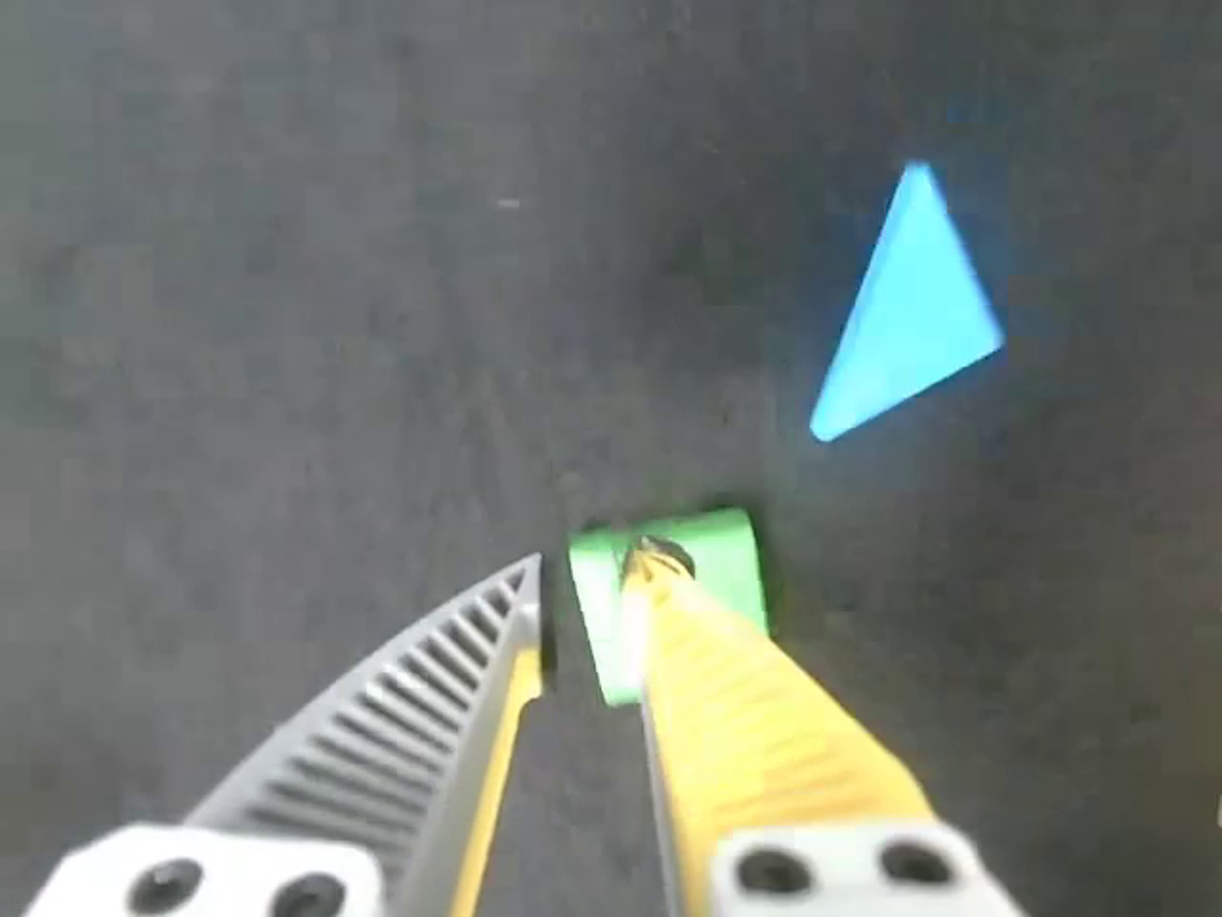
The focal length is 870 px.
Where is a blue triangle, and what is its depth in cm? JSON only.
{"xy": [913, 316], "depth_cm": 14.3}
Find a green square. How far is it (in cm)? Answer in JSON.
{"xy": [720, 556], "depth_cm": 16.0}
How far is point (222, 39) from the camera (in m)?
0.136
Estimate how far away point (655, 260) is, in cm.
14.6
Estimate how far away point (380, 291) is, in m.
0.151
